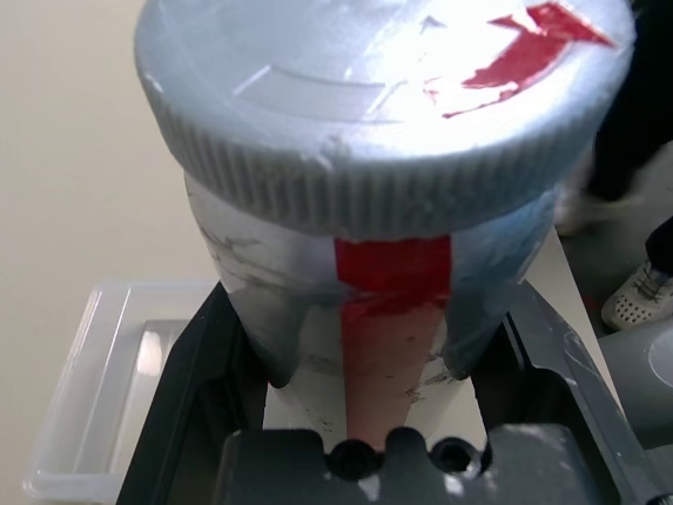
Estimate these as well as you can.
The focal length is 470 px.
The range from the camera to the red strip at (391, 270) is 2.2 in.
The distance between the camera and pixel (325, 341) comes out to 2.7 in.
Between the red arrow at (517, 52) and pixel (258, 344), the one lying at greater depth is pixel (258, 344).
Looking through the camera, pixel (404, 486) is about 2.2 in away.
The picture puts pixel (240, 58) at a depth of 1.9 in.
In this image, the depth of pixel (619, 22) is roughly 1.9 in.
